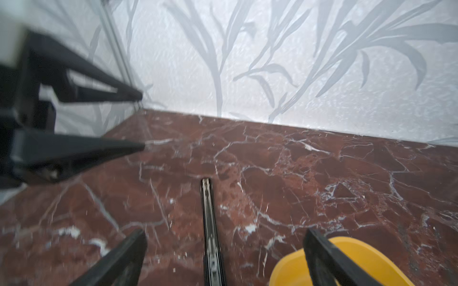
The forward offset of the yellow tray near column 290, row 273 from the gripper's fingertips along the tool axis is 5.9 cm.
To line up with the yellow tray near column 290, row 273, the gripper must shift right.
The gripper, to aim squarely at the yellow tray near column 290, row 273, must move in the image down.
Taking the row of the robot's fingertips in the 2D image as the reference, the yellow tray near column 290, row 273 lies below it.
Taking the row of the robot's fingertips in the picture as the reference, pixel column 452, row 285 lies below it.
